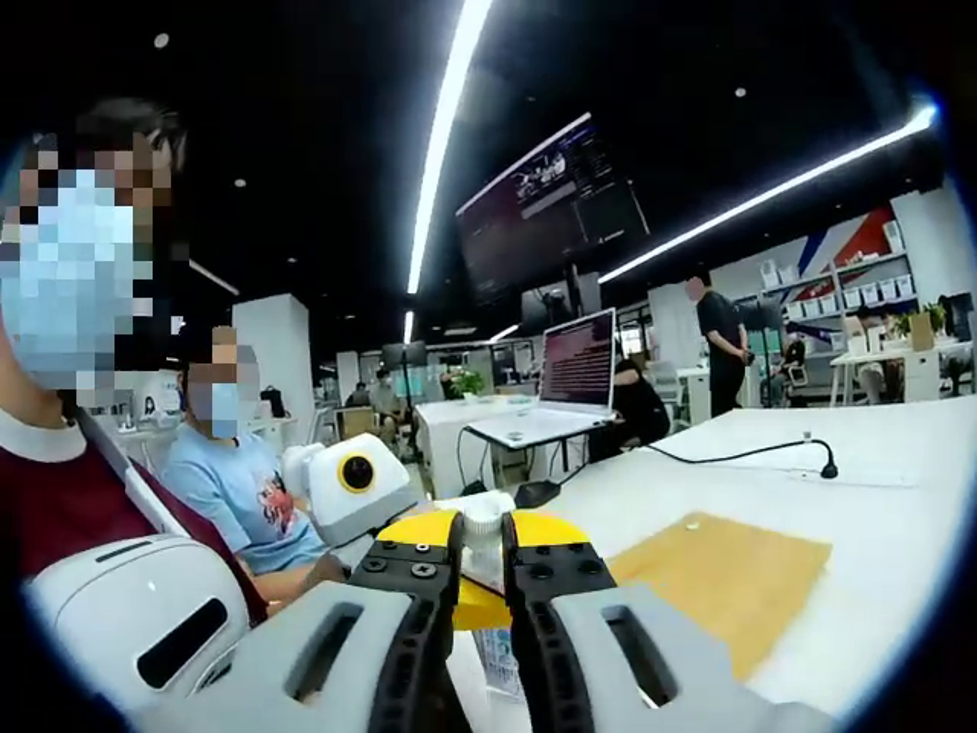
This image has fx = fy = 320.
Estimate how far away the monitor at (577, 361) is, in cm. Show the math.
True size ≈ 22.3 cm
Opposite edges: (575, 405), (580, 320)
Size in the image = √((580 - 575)² + (405 - 320)²) = 85 px
Distance from the camera = focal length · true size / size in the image = 320 · 22.3 / 85 = 84.0 cm
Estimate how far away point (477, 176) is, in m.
2.59
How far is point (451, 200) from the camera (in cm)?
290.8
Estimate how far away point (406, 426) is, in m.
4.46
